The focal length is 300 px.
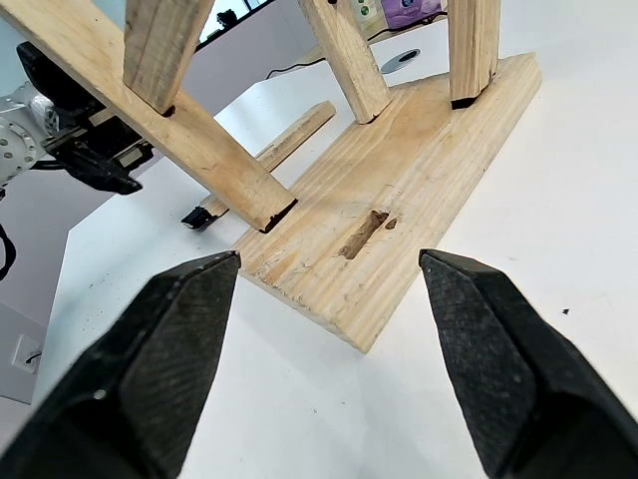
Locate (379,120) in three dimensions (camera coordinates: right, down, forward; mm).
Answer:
(50, -120, 281)

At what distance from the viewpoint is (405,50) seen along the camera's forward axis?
1.538 ft

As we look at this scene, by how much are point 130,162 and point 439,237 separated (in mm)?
266

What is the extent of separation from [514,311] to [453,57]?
0.673 ft

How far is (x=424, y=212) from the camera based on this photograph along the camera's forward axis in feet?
0.551

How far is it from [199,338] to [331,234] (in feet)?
0.434

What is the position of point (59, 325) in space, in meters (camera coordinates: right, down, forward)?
(-0.346, 0.099, 0.393)

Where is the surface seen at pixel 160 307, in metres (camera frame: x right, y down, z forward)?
(-0.033, 0.012, 0.061)

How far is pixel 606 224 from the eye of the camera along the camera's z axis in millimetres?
135

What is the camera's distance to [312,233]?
0.685 feet

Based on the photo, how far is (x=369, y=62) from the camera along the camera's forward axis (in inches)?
10.62

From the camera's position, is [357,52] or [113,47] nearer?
[113,47]

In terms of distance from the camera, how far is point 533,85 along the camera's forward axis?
0.223m

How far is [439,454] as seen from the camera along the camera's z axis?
0.107 m

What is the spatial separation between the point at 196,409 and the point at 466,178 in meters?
0.180

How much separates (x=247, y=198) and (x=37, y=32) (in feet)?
0.481

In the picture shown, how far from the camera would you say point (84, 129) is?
9.57 inches

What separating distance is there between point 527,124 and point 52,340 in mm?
541

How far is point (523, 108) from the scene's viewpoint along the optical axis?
218mm

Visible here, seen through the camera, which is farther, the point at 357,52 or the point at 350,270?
the point at 357,52

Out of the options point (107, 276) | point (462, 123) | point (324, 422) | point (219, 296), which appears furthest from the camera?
point (107, 276)

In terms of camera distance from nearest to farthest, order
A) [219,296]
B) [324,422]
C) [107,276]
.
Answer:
[219,296] → [324,422] → [107,276]

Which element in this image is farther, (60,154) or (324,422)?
(60,154)
